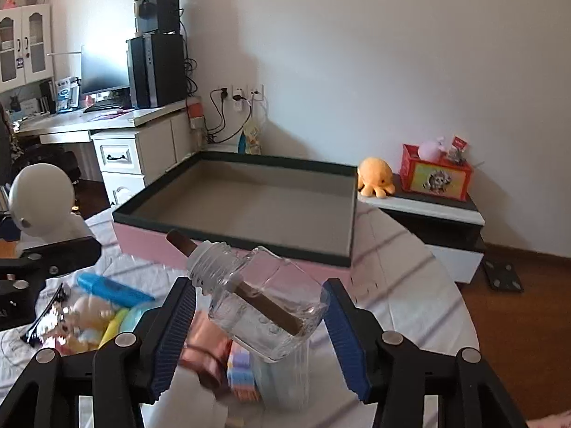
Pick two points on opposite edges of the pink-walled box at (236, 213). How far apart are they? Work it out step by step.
Actual size ≈ 30.9 cm
Endpoints: (126, 202), (353, 225)
Apparent size = √((353 - 126)² + (225 - 202)²) = 228 px
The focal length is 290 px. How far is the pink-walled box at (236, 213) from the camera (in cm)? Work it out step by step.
Distance = focal length · actual size / apparent size = 290 · 30.9 / 228 = 39.3 cm
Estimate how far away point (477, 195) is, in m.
1.22
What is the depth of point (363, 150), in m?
1.35
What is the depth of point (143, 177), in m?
1.19
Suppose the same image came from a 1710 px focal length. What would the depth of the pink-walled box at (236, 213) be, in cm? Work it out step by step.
Distance = focal length · actual size / apparent size = 1710 · 30.9 / 228 = 231.8 cm
